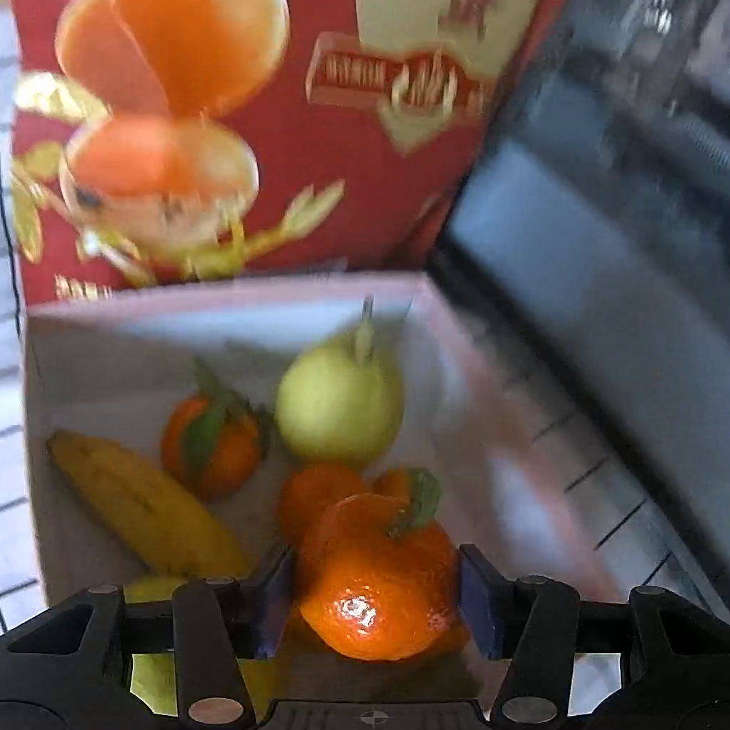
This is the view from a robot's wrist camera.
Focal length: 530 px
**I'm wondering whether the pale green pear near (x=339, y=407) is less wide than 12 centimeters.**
yes

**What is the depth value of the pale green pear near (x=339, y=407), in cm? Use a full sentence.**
Looking through the camera, the pale green pear near (x=339, y=407) is about 22.4 centimeters away.

